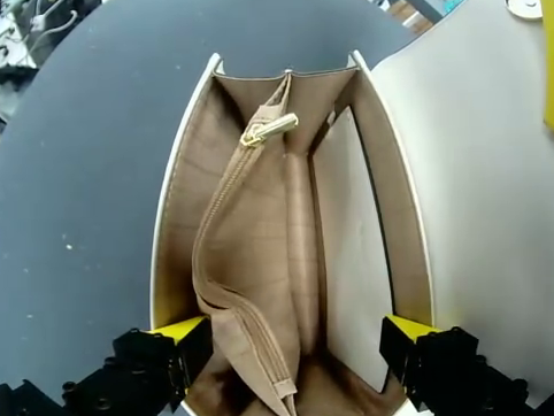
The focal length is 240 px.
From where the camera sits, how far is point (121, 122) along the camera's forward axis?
0.571 feet

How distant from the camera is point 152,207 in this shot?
173mm

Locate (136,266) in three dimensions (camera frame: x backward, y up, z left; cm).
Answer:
(-16.0, -4.1, 10.9)

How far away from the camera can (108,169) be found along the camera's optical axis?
0.165m

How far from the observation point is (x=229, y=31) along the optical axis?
0.229 meters

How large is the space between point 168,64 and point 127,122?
0.243 feet

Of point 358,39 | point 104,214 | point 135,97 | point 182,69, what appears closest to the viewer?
point 104,214

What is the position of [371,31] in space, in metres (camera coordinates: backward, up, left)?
(-0.332, 0.326, -0.160)

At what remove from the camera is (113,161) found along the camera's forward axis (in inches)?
6.58

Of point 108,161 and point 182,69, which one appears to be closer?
point 108,161

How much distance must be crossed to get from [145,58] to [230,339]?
262mm

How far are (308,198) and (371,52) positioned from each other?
300 mm

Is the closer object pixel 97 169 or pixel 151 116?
pixel 97 169

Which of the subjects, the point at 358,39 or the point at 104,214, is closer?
the point at 104,214

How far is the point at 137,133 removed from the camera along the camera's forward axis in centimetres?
17.8

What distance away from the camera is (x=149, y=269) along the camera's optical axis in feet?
0.537

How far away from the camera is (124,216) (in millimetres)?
164

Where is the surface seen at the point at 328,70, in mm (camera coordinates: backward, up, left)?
(-265, 173, -59)

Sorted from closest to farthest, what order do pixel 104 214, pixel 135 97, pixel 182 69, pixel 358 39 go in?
pixel 104 214, pixel 135 97, pixel 182 69, pixel 358 39

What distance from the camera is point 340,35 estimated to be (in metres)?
0.295

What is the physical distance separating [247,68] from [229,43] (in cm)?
4.5

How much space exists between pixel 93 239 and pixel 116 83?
14.7cm
